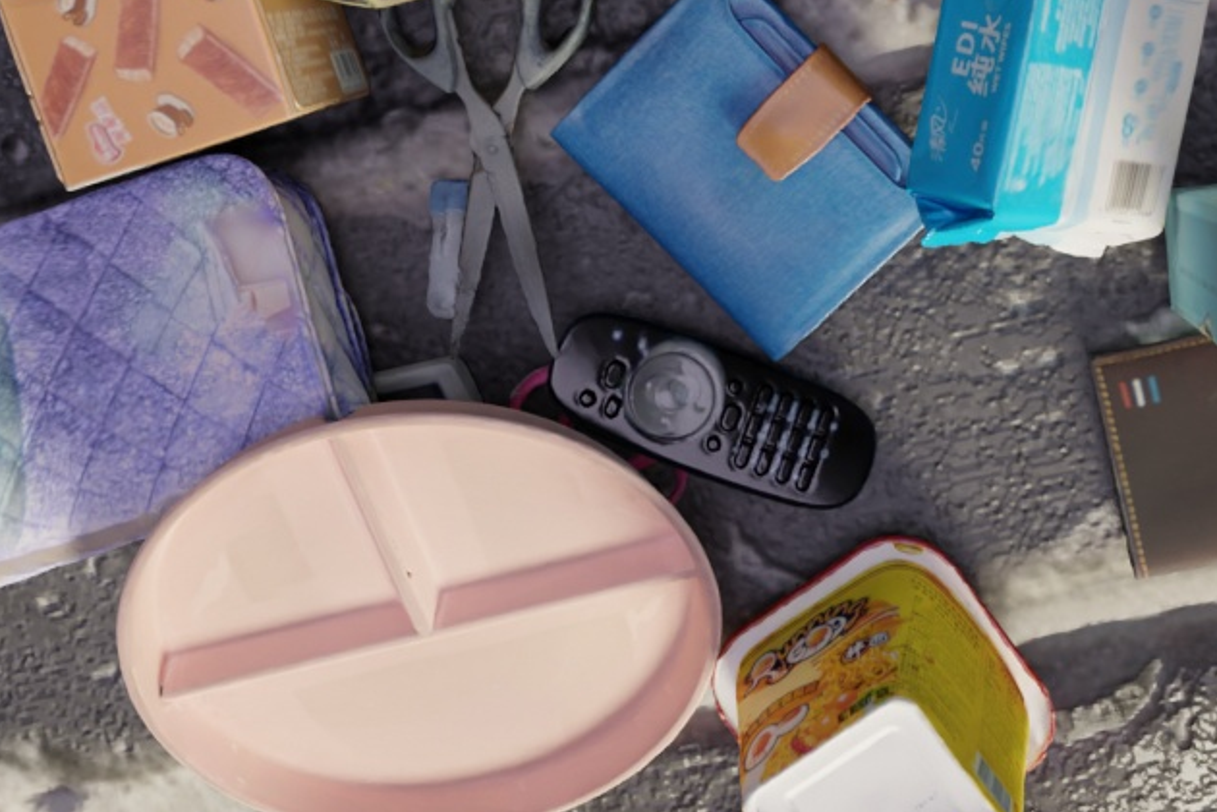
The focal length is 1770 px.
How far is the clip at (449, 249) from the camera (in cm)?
72.2
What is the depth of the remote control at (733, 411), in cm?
71.4
